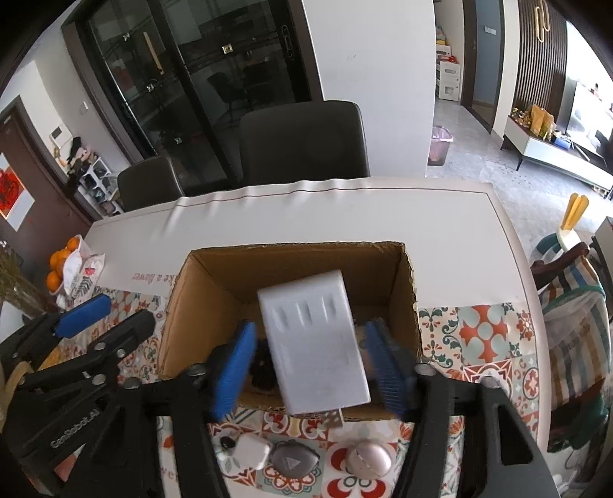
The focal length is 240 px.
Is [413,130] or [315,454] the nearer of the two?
[315,454]

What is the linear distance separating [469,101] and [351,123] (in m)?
3.182

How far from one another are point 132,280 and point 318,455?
546 mm

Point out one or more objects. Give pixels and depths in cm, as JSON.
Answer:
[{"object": "white block", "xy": [314, 345], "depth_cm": 10.6}, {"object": "table", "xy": [345, 211], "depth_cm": 44.1}, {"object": "cardboard box", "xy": [291, 264], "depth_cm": 24.2}]

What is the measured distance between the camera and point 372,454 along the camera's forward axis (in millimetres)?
202

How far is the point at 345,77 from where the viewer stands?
2.912ft

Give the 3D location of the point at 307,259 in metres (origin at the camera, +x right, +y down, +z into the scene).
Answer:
(-0.002, -0.005, 0.231)

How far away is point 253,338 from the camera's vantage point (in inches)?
4.09

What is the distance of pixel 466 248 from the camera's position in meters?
0.347

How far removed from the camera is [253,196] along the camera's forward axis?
51.7 centimetres

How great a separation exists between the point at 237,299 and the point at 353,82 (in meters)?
1.157

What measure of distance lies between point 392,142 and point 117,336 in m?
1.440

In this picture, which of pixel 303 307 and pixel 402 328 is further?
pixel 402 328

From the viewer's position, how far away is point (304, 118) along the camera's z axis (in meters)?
0.556

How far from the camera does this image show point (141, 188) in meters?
0.638

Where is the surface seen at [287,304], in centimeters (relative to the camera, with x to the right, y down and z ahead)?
(-1.1, 1.9, 10.9)

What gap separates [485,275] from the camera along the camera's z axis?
0.314 m

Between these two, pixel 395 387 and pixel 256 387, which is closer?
pixel 395 387
